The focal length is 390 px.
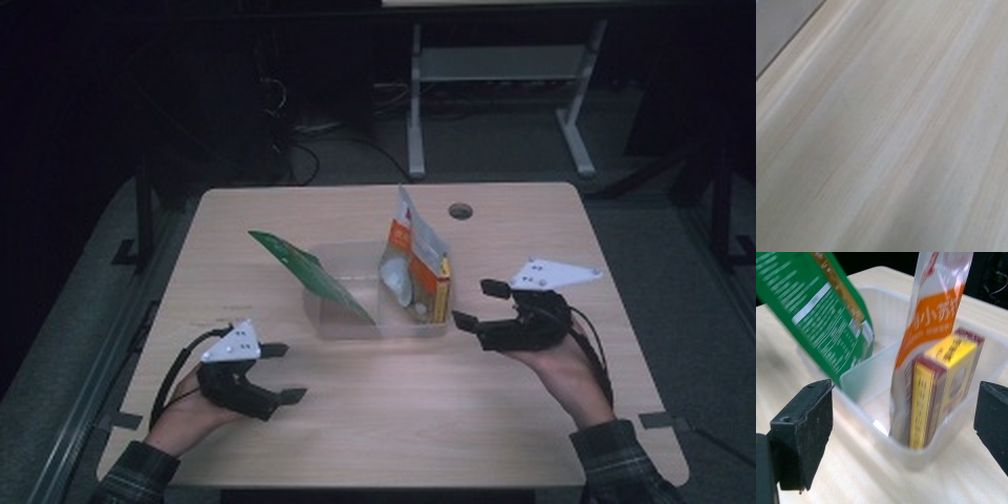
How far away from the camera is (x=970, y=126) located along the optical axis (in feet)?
0.620

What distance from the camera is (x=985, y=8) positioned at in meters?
0.239

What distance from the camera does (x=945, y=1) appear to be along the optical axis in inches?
9.43

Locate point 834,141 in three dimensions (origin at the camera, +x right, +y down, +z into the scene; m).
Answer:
(-0.022, 0.007, 0.176)

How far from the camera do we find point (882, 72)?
7.95 inches

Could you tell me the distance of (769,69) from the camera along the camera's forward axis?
19.5cm

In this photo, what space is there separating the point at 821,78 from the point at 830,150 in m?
0.042

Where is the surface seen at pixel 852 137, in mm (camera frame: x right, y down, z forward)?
(-14, 5, 178)

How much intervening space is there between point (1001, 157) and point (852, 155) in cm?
6.8

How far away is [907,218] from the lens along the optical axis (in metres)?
0.160

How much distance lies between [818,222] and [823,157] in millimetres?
29

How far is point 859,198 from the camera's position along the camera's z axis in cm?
16.2

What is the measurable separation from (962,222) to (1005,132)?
2.05 inches

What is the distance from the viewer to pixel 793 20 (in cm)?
19.1

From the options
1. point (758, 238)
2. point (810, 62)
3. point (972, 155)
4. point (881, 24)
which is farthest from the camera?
point (881, 24)

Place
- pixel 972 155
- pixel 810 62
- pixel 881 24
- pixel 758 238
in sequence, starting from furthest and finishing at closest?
1. pixel 881 24
2. pixel 810 62
3. pixel 972 155
4. pixel 758 238

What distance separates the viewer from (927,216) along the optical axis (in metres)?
0.161

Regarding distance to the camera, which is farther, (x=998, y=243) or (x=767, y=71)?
(x=767, y=71)

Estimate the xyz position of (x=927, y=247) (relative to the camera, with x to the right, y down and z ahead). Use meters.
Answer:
(0.018, 0.048, 0.154)

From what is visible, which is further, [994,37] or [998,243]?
[994,37]

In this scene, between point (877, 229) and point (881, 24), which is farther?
point (881, 24)

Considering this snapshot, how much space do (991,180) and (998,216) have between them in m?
0.016

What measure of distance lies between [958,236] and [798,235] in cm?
6.4
